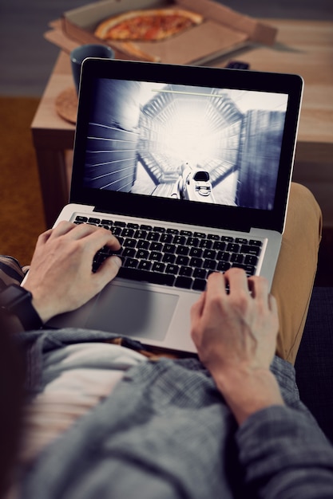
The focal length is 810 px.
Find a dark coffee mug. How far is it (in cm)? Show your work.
Position in the image: (87, 53)
Endpoints: (72, 69), (106, 45)
Apparent size = sqrt((106 - 72)^2 + (69 - 45)^2) = 42 px
Real size: about 7.9 cm
Depth = focal length * real size / apparent size = 810 * 7.9 / 42 = 152.4 cm
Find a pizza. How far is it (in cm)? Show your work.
Position in the image: (147, 25)
Endpoints: (95, 31), (202, 17)
Apparent size = sqrt((202 - 95)^2 + (31 - 17)^2) = 108 px
Real size: about 23.7 cm
Depth = focal length * real size / apparent size = 810 * 23.7 / 108 = 177.8 cm
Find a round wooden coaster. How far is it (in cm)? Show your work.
Position in the image: (67, 104)
Endpoints: (67, 88), (69, 122)
Apparent size = sqrt((69 - 67)^2 + (122 - 88)^2) = 34 px
Real size: about 6.7 cm
Depth = focal length * real size / apparent size = 810 * 6.7 / 34 = 159.6 cm
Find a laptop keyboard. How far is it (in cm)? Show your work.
Position in the image: (175, 253)
Endpoints: (74, 221), (256, 261)
Apparent size = sqrt((256 - 74)^2 + (261 - 221)^2) = 186 px
Real size: about 28.1 cm
Depth = focal length * real size / apparent size = 810 * 28.1 / 186 = 122.4 cm
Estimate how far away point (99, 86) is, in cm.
127.2
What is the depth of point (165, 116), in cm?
127.0
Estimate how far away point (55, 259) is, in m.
1.16
